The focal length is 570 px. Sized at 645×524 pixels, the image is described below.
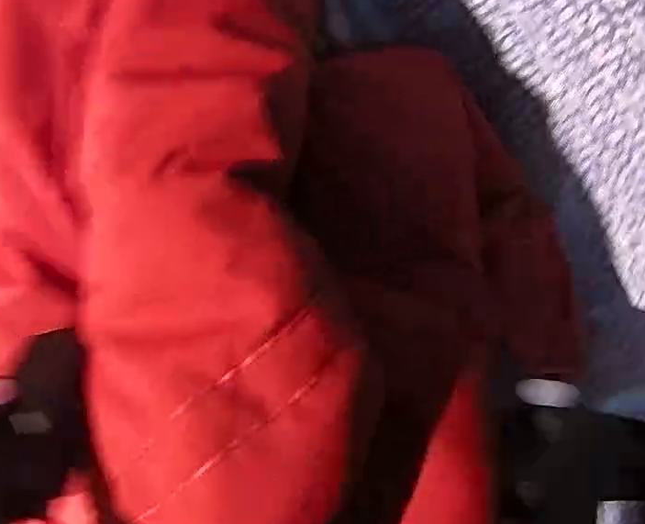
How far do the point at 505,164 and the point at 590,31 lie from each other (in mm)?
33

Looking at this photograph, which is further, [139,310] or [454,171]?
[454,171]

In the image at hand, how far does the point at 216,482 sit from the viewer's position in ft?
0.240

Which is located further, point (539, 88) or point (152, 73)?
point (539, 88)

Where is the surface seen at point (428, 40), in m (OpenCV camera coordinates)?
(0.025, -0.049, 0.118)

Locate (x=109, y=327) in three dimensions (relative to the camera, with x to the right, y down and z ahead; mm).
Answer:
(-32, 11, 83)

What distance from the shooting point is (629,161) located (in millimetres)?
100

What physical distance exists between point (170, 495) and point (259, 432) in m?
0.016

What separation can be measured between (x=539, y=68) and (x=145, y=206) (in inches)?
3.24

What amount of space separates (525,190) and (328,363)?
0.196 ft

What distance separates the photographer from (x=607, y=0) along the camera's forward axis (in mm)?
94

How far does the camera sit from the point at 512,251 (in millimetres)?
108

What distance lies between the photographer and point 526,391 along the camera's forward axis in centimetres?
8.5

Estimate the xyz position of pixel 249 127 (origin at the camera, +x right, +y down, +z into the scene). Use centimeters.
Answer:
(-1.1, -2.1, 8.5)

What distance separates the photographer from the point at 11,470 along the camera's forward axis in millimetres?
71

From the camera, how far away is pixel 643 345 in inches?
4.11

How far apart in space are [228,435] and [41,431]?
0.029 meters

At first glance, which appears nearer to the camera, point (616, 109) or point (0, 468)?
point (0, 468)

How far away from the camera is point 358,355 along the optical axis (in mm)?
78

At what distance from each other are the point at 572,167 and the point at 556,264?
0.065 feet

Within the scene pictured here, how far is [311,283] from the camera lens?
7.9 centimetres
